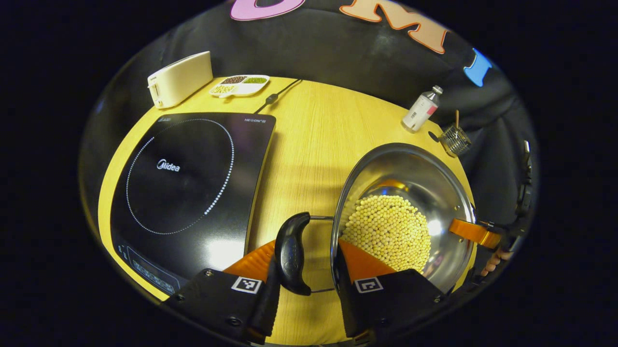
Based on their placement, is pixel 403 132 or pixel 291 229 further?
pixel 403 132

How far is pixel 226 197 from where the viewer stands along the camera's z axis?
5.66 inches

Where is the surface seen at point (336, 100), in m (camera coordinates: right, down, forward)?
(0.073, -0.231, 0.363)

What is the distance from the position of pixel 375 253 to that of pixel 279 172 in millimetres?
182

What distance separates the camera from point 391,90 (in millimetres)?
397

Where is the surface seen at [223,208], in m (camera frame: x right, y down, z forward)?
(-0.087, 0.038, 0.137)

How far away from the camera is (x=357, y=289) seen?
0.055 metres

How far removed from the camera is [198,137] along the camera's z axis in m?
0.173

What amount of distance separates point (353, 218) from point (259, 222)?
0.117 metres

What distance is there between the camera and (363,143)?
0.947 ft

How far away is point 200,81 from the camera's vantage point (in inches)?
11.74

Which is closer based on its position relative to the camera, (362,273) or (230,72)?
(362,273)

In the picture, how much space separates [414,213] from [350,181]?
0.512 ft

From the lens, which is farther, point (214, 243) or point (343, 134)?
point (343, 134)

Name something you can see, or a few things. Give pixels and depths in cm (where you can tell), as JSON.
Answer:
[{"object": "cream toaster-like box", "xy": [179, 78]}, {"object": "steel pot", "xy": [410, 168], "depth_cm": 18.3}, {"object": "black induction cooktop", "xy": [193, 178], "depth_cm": 14.3}, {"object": "black handle", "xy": [292, 250], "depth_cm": 9.6}]

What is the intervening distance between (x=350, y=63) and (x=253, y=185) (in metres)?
0.466

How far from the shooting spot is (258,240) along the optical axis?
168mm

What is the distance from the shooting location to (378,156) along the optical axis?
0.509 ft
